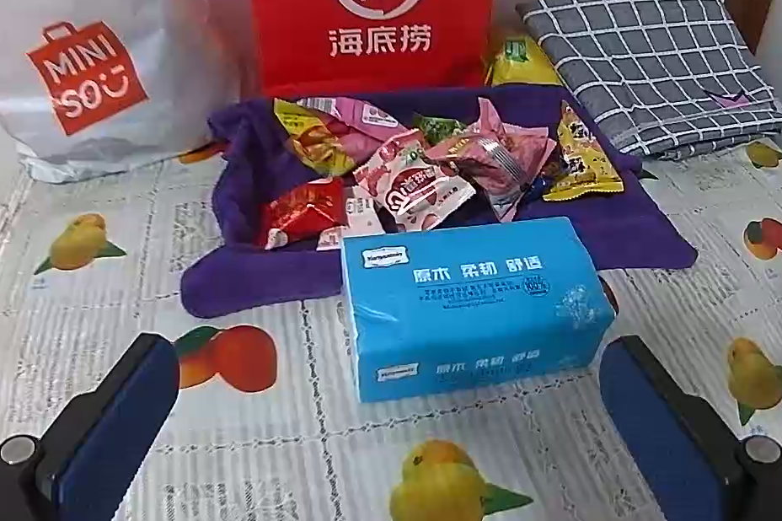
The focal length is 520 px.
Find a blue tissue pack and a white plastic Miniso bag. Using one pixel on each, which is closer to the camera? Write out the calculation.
Blue tissue pack: at (470, 306), depth ≈ 27.9 cm
White plastic Miniso bag: at (72, 17), depth ≈ 33.8 cm
Compare the depths: 27.9 < 33.8
Answer: blue tissue pack
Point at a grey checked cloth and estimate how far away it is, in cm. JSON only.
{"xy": [661, 66], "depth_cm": 54.8}
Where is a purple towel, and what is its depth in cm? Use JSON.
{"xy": [624, 230], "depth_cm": 36.3}
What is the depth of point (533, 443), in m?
0.272
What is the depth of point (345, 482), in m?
0.254
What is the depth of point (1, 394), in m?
0.268
